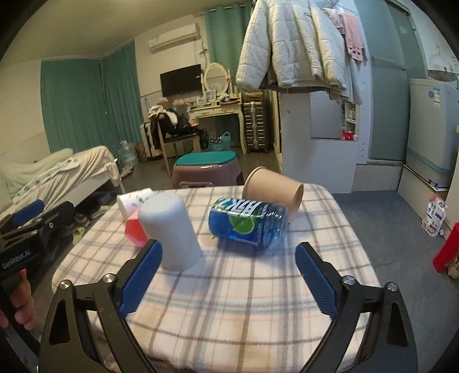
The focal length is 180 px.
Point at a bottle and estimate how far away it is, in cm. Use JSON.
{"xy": [257, 223], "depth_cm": 23.0}
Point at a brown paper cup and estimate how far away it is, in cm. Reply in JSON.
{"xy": [265, 185], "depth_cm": 29.3}
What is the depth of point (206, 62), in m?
2.193
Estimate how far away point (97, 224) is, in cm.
36.3
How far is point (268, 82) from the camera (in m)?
0.876
